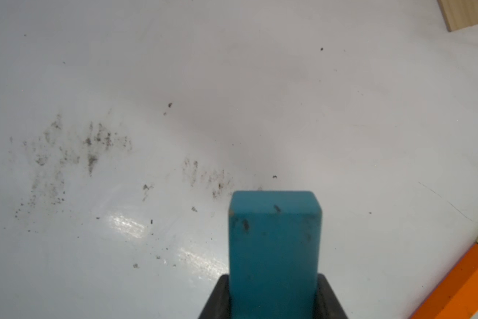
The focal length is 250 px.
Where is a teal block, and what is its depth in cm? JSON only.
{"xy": [273, 219], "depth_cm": 7.4}
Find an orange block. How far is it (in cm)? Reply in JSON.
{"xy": [475, 278], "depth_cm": 18.7}
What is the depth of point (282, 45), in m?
0.149
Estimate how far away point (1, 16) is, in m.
0.123
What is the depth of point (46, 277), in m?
0.146
